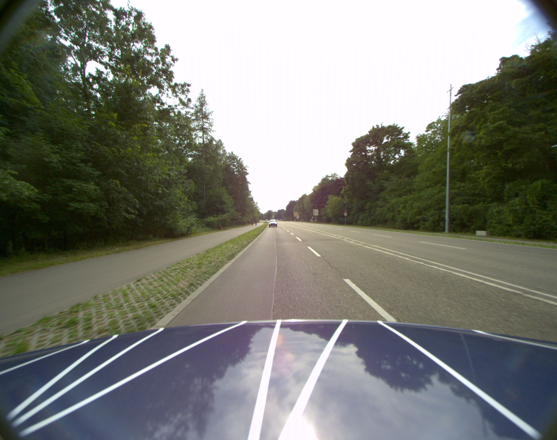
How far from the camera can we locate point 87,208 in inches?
325

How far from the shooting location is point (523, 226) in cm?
1269

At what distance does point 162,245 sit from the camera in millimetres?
12982

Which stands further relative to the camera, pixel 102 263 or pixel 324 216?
pixel 324 216

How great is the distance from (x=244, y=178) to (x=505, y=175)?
47330 millimetres

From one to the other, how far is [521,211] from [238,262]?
18.5 metres

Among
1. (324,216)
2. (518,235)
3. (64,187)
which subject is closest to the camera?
(64,187)

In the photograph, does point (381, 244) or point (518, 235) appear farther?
point (518, 235)

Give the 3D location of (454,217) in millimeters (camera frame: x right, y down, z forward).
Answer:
(16837, -421, 18836)

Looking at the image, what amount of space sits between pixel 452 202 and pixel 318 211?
53.8 metres

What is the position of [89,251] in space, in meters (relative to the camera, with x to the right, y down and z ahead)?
(-9.85, 1.52, 10.11)

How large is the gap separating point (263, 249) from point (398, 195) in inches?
1044

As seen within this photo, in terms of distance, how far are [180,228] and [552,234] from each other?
2459cm

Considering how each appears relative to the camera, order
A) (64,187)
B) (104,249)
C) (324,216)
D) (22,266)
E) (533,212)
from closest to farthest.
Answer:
(22,266) < (64,187) < (104,249) < (533,212) < (324,216)

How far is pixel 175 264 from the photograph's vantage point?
7.55 metres

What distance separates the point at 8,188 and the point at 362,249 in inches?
497

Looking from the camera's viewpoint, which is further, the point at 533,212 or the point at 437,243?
the point at 533,212

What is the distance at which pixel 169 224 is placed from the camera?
16.5 m

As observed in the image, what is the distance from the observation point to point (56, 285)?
5.19m

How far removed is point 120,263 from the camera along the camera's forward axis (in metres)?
7.72

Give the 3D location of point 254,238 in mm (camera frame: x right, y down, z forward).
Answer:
(-2245, 1481, 17791)

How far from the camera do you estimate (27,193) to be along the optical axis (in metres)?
5.71

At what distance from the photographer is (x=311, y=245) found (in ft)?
37.7
